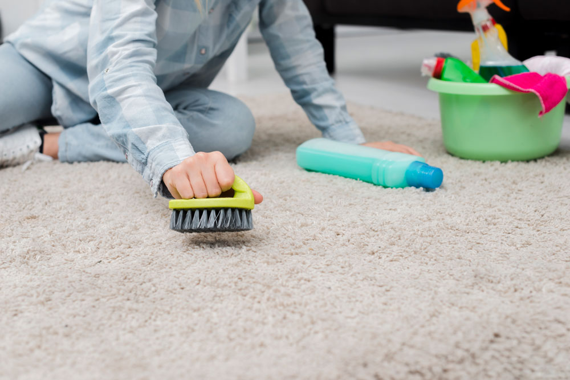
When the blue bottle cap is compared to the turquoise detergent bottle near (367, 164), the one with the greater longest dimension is the turquoise detergent bottle.
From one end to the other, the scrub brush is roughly 0.12 metres.
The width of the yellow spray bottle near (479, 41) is 0.09 metres.
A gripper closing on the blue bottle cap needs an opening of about 0.04 metres.
